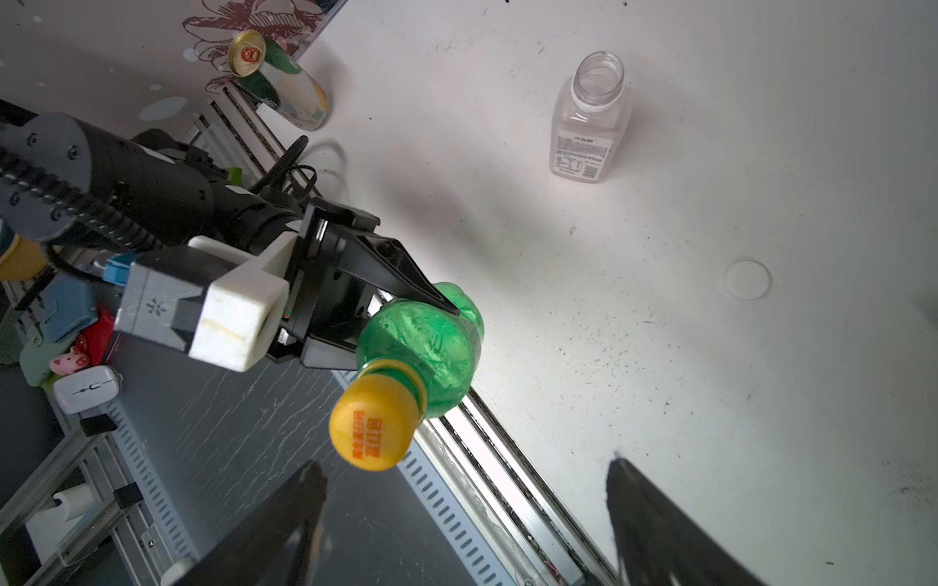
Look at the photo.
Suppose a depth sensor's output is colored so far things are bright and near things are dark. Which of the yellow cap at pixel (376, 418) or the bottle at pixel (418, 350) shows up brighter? the bottle
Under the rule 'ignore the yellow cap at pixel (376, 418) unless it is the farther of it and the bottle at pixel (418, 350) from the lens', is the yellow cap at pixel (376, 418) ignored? yes
